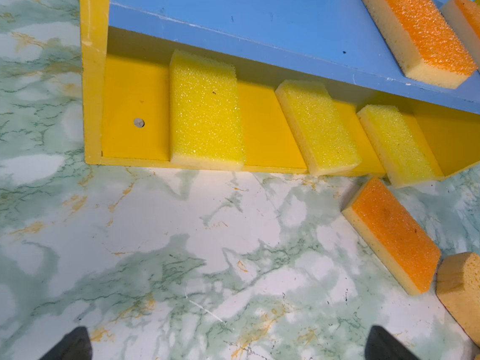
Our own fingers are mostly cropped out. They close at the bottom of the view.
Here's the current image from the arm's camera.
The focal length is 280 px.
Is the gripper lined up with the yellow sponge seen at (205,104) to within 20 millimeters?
no

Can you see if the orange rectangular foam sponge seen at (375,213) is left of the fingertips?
no

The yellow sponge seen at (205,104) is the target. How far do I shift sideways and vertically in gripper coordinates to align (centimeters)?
left 1.7 centimeters / up 2.6 centimeters

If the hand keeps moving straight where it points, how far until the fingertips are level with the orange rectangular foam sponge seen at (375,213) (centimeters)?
about 21.8 centimeters

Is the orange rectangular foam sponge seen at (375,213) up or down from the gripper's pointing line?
down

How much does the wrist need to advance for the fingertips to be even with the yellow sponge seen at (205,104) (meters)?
about 0.216 meters

